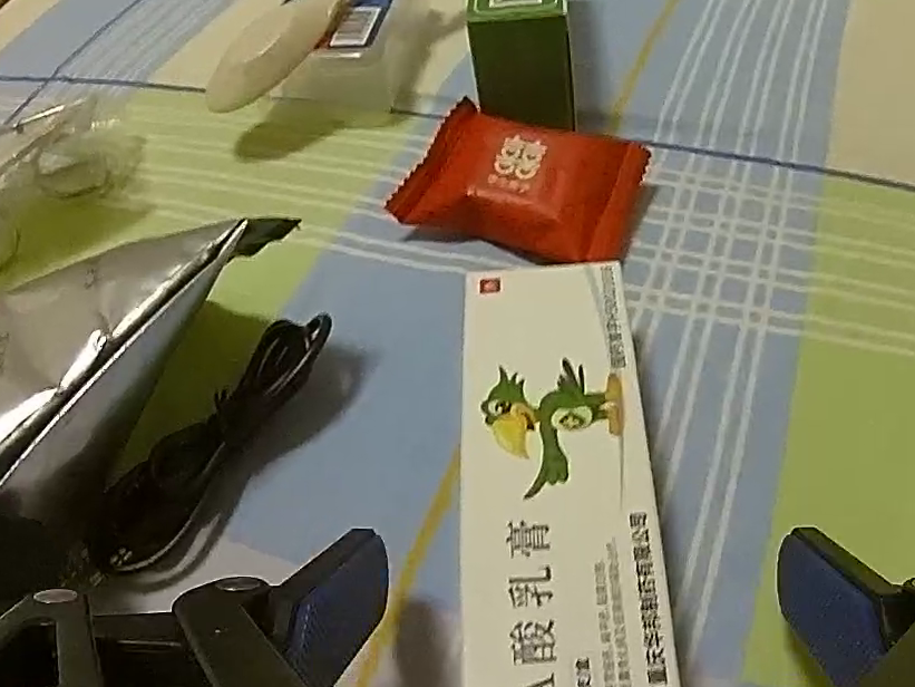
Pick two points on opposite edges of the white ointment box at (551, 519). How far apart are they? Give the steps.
Physical size ≈ 4.3 cm
Edges: (460, 524), (656, 515)
Apparent size = √((656 − 460)² + (524 − 515)²) = 196 px
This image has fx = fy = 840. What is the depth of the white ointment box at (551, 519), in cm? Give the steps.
Depth = focal length × physical size / apparent size = 840 × 4.3 / 196 = 18.4 cm
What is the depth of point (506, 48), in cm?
24.4
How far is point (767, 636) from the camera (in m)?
0.17
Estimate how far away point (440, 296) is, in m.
0.24
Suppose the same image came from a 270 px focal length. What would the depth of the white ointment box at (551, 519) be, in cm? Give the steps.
Depth = focal length × physical size / apparent size = 270 × 4.3 / 196 = 5.9 cm
